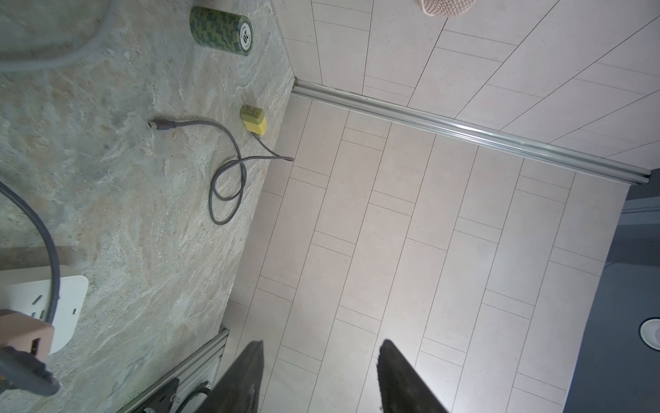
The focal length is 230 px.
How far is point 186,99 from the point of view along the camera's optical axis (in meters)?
0.309

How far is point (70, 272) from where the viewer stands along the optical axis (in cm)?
21.5

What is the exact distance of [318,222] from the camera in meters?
0.682

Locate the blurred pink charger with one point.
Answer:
(29, 333)

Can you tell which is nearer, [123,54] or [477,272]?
[123,54]

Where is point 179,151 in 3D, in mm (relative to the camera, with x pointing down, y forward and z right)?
(-86, 323, -198)

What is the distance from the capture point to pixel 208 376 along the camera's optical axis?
627 mm

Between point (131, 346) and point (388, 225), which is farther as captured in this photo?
point (388, 225)

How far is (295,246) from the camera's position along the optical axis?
68.5cm

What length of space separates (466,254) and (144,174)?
73.1 cm

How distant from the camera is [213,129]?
0.376 m

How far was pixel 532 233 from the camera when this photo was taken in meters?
0.625

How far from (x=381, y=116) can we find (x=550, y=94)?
35.4cm

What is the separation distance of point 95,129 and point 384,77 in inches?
22.11

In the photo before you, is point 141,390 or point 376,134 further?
point 376,134

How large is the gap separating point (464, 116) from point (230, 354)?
906mm

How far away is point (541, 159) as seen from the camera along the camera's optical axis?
619mm

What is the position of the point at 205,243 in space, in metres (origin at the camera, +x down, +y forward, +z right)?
(0.048, 0.445, -0.222)
